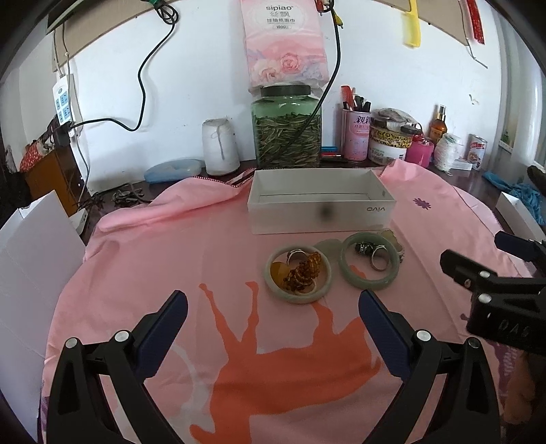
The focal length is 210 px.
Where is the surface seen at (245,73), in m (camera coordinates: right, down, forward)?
(-0.059, -0.329, 0.340)

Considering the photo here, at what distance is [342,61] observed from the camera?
0.33 m

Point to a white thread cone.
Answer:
(220, 147)

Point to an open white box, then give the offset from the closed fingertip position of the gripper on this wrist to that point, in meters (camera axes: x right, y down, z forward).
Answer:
[321,208], offset (0.055, -0.062, 0.108)

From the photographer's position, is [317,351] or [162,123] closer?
[317,351]

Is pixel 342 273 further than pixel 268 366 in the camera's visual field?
Yes

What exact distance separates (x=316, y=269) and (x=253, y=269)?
2.75 inches

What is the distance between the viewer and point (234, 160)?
417mm

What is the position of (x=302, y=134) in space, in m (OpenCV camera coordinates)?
(0.047, -0.161, 0.315)

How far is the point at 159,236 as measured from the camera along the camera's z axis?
0.28 metres

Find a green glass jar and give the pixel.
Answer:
(287, 133)

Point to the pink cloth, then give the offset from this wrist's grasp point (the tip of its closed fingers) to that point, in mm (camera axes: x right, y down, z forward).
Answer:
(171,256), offset (-131, -4, 115)

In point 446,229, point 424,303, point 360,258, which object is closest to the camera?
point 424,303

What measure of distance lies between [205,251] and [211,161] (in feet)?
0.76

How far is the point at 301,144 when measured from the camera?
326mm

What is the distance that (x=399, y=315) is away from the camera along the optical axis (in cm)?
7.6

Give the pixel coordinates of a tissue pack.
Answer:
(283,44)

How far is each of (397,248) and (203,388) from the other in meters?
0.25

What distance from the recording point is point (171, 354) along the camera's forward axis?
0.15 m

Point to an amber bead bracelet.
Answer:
[305,270]

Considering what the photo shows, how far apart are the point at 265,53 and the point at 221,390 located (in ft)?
1.37

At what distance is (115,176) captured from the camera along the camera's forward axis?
44.2cm

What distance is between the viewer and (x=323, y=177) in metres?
0.31
